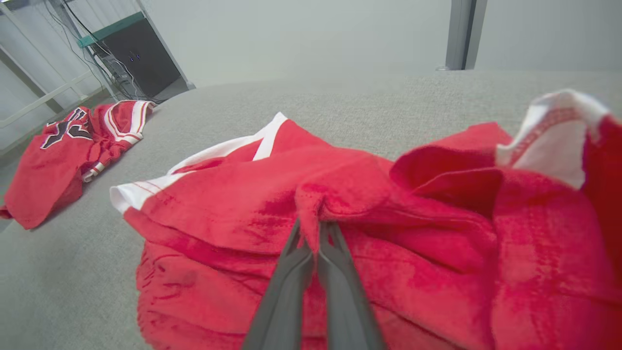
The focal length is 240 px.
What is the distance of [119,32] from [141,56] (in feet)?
0.632

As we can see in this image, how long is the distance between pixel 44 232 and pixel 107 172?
98mm

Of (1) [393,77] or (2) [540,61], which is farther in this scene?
(2) [540,61]

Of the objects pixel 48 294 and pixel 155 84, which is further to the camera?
pixel 155 84

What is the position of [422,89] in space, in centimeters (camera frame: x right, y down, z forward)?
(12.0, -11.2, 25.4)

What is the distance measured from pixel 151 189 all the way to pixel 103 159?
264mm

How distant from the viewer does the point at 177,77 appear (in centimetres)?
207.4

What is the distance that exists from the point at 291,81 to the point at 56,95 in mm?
2869

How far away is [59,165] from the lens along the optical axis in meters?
0.332

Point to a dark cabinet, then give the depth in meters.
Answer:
(133, 58), 1.728 meters

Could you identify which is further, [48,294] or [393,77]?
[393,77]

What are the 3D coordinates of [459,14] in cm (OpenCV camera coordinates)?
(29.8, -36.0, 46.3)

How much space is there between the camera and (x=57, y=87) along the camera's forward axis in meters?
2.040

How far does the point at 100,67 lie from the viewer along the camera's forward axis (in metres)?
1.693

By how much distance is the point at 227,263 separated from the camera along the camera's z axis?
0.121 metres

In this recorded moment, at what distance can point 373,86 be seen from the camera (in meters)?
0.288

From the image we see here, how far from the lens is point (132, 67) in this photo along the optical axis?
1.724m

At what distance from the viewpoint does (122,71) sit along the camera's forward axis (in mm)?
1702
